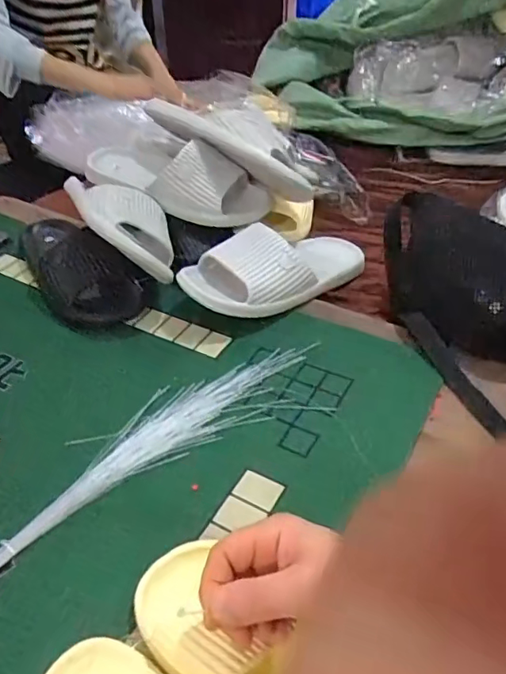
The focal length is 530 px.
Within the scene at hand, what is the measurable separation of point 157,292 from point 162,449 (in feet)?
0.859

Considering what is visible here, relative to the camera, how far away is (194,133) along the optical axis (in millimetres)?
728

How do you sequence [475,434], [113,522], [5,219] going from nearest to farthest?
[113,522]
[475,434]
[5,219]

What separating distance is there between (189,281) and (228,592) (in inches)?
15.97

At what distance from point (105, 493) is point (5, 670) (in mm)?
145

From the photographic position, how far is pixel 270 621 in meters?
0.297

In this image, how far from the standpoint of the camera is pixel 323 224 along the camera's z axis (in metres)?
0.883

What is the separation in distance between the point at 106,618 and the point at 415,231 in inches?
21.00

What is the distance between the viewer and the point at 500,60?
1.105 m

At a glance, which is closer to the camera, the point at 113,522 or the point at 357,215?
the point at 113,522

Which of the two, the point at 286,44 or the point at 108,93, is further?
the point at 286,44

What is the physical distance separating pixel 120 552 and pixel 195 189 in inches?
18.32

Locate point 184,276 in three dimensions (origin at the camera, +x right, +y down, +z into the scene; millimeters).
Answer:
(-84, -74, 652)

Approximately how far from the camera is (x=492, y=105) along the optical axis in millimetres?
1035

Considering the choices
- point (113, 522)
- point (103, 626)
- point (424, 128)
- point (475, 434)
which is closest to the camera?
point (103, 626)

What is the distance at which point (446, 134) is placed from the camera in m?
1.123

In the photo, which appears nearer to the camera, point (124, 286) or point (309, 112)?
point (124, 286)

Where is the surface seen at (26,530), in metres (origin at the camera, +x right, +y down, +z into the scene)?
(-0.195, 0.167, 0.459)

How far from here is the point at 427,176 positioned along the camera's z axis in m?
1.070

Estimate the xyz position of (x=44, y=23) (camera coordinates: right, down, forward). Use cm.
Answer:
(-49.1, -74.0, 125.7)

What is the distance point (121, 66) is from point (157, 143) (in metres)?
0.667

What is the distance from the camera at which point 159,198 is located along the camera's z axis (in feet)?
2.353

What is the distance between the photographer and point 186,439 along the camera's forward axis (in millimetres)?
524
